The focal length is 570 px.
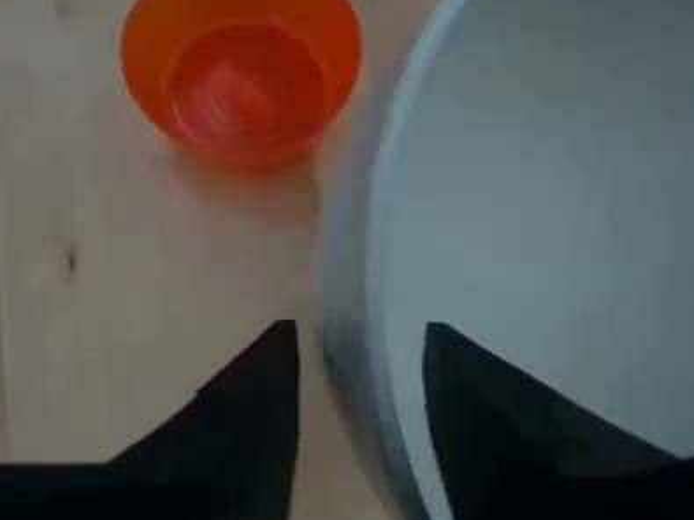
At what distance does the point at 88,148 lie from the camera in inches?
11.95

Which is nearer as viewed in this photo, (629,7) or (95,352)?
(629,7)

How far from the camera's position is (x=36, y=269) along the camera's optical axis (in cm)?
28.5

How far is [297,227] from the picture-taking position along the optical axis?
305 millimetres

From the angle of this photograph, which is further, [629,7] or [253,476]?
[629,7]

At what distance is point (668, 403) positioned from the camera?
0.544ft

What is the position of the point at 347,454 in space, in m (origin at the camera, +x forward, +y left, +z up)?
(0.279, 0.001, -0.094)

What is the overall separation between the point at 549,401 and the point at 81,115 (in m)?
0.308

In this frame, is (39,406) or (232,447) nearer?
(232,447)

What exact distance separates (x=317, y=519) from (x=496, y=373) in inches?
8.65

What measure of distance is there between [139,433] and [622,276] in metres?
0.220

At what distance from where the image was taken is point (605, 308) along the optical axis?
0.173m

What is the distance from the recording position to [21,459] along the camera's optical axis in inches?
10.34

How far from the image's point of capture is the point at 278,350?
8.8 cm

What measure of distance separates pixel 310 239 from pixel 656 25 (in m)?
0.189

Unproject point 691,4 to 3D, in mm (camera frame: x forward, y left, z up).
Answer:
(148, -86, 64)

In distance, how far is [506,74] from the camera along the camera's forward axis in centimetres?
14.9

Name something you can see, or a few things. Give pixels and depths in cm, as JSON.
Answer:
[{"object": "red-orange bowl", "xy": [243, 55], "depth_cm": 32.2}]
